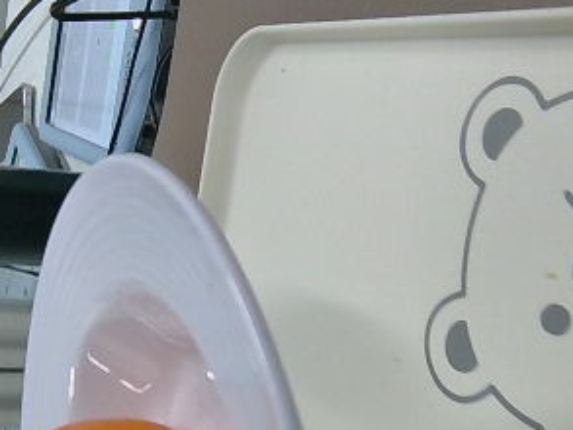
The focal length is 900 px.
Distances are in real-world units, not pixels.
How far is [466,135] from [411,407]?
0.269 ft

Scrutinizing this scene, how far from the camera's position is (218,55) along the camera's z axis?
0.39 metres

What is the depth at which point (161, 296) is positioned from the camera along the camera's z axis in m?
0.18

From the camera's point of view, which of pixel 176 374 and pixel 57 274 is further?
pixel 57 274

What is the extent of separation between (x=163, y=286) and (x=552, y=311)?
4.31 inches

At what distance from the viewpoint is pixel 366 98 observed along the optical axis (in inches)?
12.10

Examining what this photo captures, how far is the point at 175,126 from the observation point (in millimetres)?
415

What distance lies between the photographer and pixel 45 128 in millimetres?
748

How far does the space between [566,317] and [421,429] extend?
58 mm

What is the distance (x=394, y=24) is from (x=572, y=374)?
0.411 feet

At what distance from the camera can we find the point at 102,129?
0.64m

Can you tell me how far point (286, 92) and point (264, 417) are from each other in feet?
0.78

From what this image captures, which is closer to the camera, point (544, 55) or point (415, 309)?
point (544, 55)

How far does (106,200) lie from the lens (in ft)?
0.63

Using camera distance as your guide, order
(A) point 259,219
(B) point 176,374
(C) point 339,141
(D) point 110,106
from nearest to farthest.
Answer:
(B) point 176,374, (C) point 339,141, (A) point 259,219, (D) point 110,106

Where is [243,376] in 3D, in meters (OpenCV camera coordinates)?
(-0.006, 0.023, 0.126)

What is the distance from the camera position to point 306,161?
0.33 metres

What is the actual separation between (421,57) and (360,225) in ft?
0.18

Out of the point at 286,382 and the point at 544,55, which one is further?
the point at 544,55

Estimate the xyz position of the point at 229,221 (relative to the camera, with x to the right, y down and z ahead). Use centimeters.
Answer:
(-2.3, 0.3, 36.3)

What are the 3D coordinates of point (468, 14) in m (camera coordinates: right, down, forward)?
(0.052, -0.058, 0.269)

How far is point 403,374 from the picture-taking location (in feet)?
0.90

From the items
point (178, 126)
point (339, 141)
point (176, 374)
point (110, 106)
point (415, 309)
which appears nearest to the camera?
point (176, 374)
